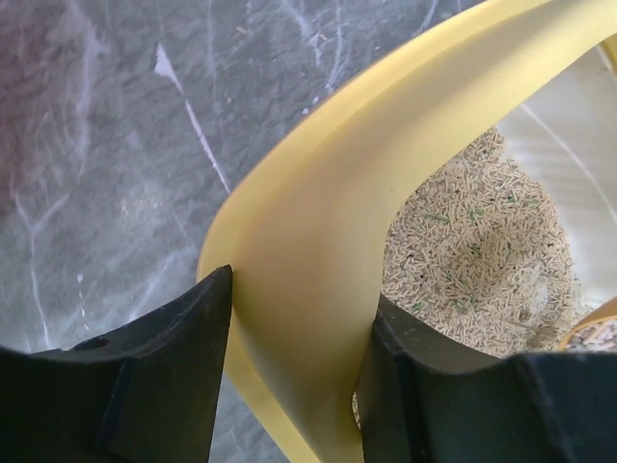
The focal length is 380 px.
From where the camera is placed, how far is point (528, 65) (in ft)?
0.418

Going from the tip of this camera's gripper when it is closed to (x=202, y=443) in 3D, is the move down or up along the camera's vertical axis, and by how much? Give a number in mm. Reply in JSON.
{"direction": "down", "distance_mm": 41}

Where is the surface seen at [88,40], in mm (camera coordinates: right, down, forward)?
(-125, -111, 214)

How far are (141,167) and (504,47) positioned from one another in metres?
0.196

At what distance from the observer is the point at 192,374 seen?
0.306 ft

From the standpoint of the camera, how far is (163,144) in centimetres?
22.8

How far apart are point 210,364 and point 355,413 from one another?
49 mm

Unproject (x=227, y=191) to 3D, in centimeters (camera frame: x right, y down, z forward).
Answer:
(-5.1, -2.7, 24.1)

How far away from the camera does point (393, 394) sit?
0.237ft

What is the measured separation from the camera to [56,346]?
0.220 meters

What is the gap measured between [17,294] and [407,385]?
0.237 meters

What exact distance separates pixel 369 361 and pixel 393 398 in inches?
0.99

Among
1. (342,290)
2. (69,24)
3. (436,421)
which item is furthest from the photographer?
(69,24)

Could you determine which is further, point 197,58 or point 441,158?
point 197,58

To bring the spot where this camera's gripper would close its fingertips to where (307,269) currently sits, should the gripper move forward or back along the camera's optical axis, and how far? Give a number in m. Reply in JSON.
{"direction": "back", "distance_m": 0.032}

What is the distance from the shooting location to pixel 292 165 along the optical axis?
0.471 ft

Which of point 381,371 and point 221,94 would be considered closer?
point 381,371

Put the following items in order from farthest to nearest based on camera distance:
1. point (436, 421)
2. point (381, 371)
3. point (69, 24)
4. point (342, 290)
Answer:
point (69, 24), point (342, 290), point (381, 371), point (436, 421)

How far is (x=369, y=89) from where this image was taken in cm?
14.7

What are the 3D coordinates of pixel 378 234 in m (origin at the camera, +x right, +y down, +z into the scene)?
(0.022, 0.000, 0.117)

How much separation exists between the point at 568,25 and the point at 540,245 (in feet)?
0.693

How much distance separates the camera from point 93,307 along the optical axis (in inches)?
8.82

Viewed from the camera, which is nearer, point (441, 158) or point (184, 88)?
point (441, 158)

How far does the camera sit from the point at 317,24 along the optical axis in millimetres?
249

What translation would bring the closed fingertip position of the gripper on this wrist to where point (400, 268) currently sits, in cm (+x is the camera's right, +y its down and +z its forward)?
(7.0, 0.6, 10.9)

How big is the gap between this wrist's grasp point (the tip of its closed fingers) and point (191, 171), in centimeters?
12.1
